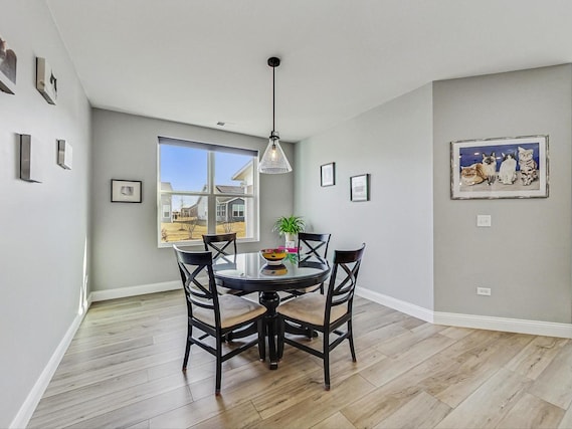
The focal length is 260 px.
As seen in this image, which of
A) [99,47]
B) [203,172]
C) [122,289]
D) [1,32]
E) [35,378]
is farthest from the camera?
[203,172]

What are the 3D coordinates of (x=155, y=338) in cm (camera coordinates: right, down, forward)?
(-129, 121, 248)

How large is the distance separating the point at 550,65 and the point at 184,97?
12.6 feet

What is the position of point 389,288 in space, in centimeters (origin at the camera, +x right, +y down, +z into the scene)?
(133, 96, 343)

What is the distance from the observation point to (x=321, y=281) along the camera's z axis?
213 cm

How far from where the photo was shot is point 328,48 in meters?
2.28

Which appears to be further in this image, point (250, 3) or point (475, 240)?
point (475, 240)

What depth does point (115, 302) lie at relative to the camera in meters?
3.37

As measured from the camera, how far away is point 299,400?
1704 mm

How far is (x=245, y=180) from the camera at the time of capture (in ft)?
15.8

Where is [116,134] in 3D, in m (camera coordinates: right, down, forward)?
(-2.41, -1.14, 3.55)

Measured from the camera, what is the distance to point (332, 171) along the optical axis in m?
4.34

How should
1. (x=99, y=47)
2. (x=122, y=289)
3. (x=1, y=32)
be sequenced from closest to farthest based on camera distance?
(x=1, y=32) < (x=99, y=47) < (x=122, y=289)

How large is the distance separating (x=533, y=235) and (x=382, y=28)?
245 centimetres

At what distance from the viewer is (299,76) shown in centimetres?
273

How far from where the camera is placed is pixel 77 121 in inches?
103

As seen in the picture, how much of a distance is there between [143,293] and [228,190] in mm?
2123

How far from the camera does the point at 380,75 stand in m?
2.78

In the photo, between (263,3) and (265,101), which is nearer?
(263,3)

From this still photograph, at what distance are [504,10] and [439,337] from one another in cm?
274

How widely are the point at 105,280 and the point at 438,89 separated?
4.79 metres

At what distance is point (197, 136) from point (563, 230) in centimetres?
462

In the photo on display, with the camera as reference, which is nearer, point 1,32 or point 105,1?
point 1,32
